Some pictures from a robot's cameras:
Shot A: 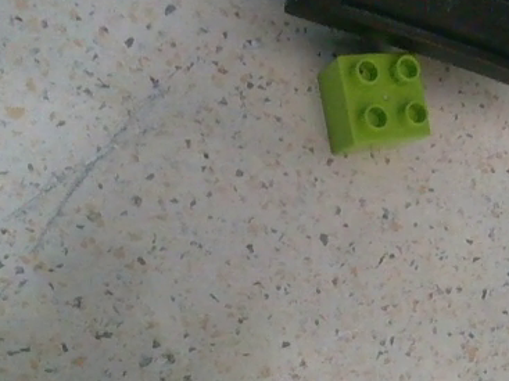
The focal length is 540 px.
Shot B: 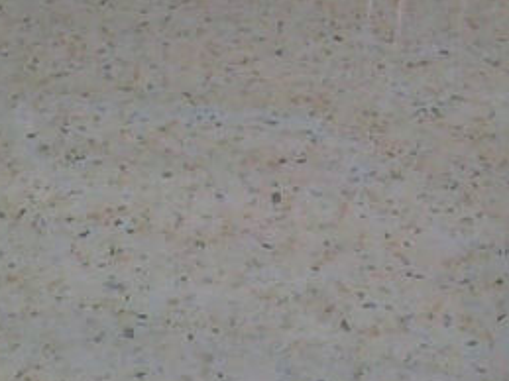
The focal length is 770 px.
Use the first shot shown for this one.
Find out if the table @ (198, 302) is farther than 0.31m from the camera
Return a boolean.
False
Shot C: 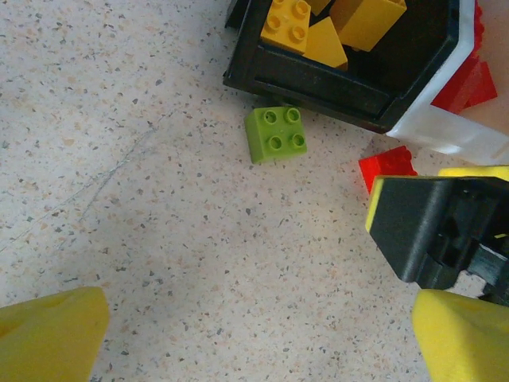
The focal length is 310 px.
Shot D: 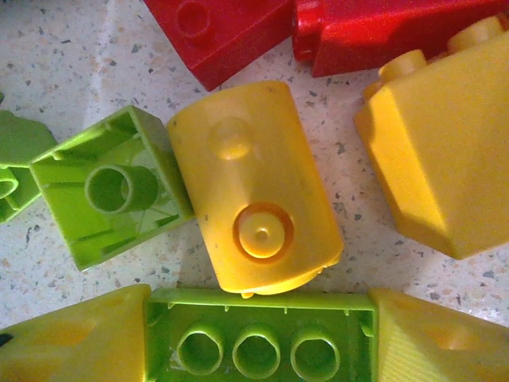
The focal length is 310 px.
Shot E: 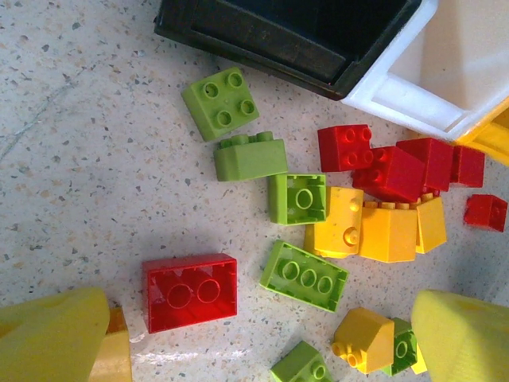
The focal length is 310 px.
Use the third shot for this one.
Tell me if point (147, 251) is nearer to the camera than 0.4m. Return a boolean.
True
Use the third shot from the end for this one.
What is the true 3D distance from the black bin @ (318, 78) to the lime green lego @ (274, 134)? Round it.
0.04m
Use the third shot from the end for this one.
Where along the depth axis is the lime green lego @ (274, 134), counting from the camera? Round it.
0.19m
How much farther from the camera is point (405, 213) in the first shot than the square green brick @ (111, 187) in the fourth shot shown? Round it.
0.12m
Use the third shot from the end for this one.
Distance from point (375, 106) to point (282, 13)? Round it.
0.08m
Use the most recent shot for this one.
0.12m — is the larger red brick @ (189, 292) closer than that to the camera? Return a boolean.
False
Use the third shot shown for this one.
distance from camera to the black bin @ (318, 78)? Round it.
0.18m
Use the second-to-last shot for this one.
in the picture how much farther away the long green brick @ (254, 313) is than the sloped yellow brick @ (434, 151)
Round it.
0.03m
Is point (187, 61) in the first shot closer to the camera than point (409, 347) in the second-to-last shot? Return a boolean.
False
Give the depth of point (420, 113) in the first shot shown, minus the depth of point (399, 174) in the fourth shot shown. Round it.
0.12m
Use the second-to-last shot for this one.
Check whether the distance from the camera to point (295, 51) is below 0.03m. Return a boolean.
False
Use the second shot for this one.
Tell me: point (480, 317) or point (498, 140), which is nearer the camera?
Point (480, 317)
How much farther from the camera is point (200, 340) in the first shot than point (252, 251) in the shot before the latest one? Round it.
0.11m
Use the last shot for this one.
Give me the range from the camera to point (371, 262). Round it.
0.26m
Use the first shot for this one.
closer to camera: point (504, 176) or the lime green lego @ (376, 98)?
The lime green lego @ (376, 98)
